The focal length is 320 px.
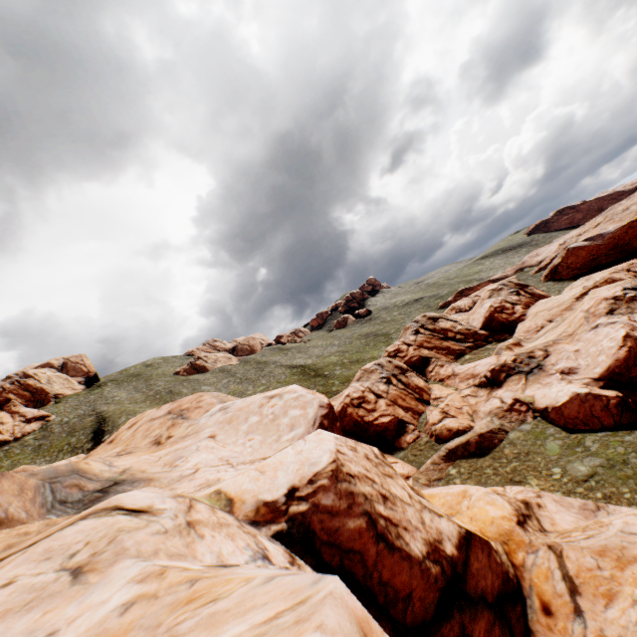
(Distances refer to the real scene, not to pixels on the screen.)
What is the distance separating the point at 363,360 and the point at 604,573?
170ft

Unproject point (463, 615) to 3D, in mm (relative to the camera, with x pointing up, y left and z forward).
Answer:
(-9284, -4526, 9953)

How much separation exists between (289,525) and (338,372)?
5414cm

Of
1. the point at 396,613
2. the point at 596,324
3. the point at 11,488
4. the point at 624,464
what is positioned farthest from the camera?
the point at 596,324

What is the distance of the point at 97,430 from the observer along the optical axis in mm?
60219

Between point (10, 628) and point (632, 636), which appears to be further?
point (632, 636)

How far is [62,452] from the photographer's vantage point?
58.9 metres

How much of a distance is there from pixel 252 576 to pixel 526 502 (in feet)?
62.4

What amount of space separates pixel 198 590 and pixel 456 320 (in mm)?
56385

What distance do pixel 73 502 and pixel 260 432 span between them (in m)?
8.28

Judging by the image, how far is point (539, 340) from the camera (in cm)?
3953

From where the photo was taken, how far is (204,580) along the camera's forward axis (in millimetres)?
4105

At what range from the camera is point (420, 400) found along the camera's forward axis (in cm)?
3981

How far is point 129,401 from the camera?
74.6m

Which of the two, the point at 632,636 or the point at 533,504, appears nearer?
the point at 632,636

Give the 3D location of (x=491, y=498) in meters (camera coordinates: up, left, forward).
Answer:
(-9.56, -9.19, 16.95)

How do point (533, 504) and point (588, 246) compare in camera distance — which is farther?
point (588, 246)

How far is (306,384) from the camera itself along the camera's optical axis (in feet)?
207

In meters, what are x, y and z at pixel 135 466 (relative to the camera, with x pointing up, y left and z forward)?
(-7.47, 9.23, 16.09)

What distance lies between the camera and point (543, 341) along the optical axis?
37.4 m

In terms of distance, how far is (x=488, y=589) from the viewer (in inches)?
452

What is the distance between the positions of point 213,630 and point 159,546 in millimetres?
4522

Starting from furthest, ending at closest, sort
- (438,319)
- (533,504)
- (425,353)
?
(438,319)
(425,353)
(533,504)
